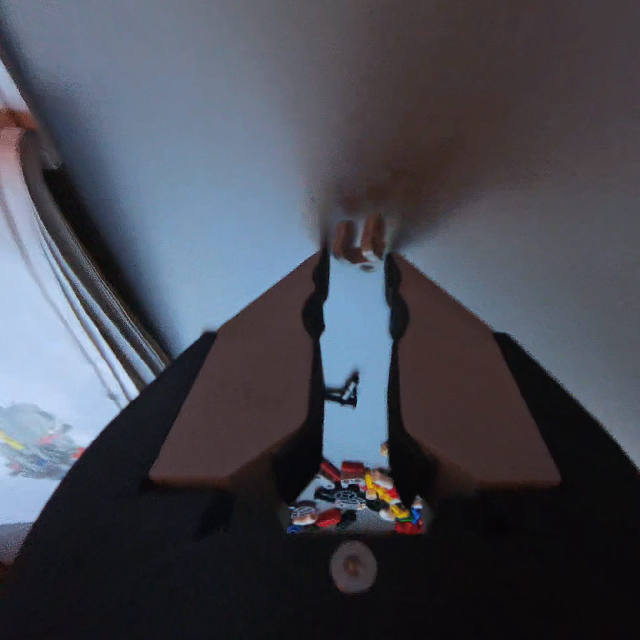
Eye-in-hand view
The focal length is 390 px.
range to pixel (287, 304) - 10.5 cm
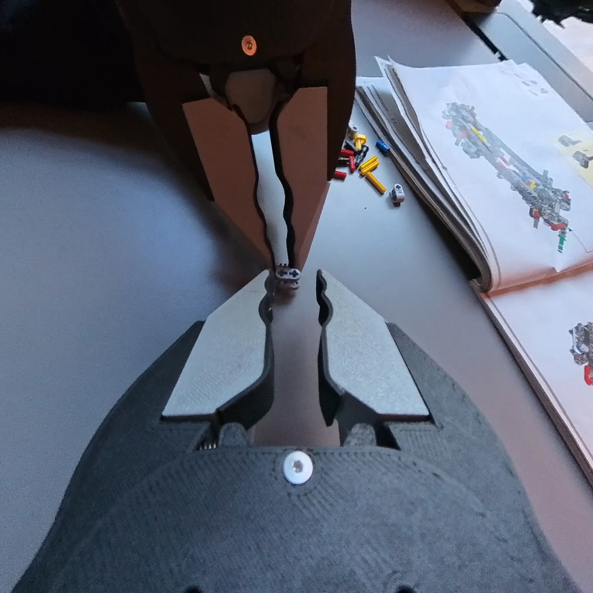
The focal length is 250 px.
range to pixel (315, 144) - 12.4 cm
